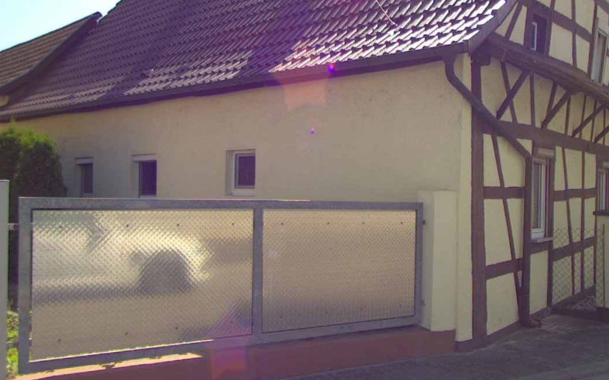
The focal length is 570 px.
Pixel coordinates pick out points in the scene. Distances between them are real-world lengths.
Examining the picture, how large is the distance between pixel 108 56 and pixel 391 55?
7.55m

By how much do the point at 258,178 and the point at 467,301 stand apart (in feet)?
9.97

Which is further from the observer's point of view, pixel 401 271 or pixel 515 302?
pixel 515 302

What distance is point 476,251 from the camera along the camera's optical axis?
601 cm

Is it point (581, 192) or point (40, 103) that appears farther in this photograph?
point (40, 103)

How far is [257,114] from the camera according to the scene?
295 inches

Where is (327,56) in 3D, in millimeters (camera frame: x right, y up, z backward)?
(266, 1494, -6704)

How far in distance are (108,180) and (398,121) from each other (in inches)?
222

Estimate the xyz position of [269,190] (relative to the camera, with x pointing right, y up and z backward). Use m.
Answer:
(-0.45, 0.00, -7.34)

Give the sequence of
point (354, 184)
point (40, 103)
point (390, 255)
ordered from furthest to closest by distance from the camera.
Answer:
1. point (40, 103)
2. point (354, 184)
3. point (390, 255)

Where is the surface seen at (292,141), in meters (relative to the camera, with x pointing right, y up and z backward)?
(-0.15, 0.58, -7.10)

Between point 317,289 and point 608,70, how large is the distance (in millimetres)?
7265

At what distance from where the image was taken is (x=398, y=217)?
5721 mm

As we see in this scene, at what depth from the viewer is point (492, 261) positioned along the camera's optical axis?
6.32 meters

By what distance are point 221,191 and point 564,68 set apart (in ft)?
16.3

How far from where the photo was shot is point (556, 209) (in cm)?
799

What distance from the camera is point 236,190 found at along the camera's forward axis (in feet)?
25.9

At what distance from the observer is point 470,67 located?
6.04 metres

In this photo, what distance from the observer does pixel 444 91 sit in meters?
5.87

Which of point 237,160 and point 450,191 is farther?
point 237,160

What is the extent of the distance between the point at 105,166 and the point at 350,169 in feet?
16.8

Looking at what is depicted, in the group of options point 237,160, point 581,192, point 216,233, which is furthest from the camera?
point 581,192

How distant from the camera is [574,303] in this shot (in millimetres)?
8039
